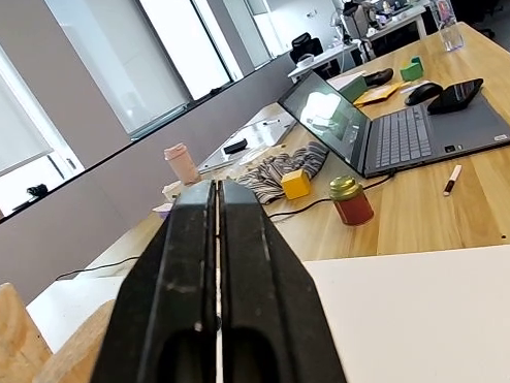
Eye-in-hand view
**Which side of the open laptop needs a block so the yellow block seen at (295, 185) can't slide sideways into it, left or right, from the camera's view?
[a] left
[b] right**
a

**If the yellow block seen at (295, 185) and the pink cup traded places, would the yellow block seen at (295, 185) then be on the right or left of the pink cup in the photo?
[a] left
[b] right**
a

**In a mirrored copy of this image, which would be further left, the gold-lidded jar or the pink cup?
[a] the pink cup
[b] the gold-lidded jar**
b

